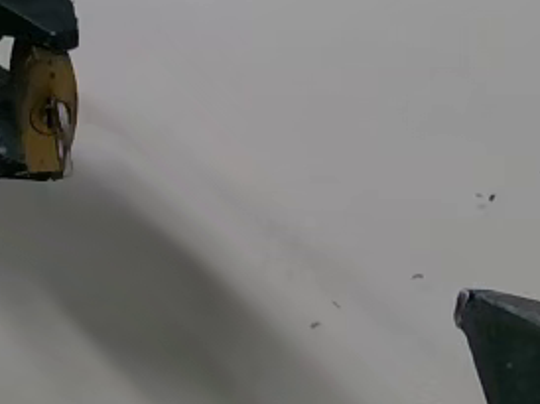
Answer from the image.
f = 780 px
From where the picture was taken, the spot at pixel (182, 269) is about 24.8 cm away.
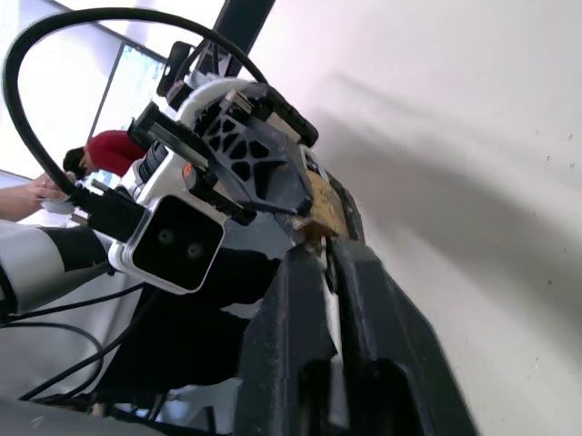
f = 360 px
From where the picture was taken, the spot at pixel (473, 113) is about 20.7 cm away.
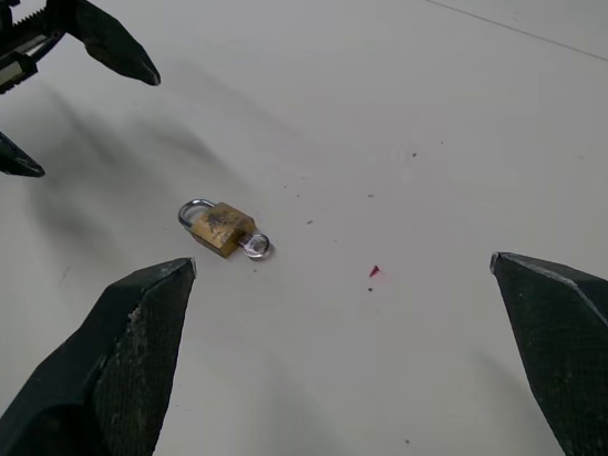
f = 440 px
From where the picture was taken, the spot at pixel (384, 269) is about 19.2 cm away.
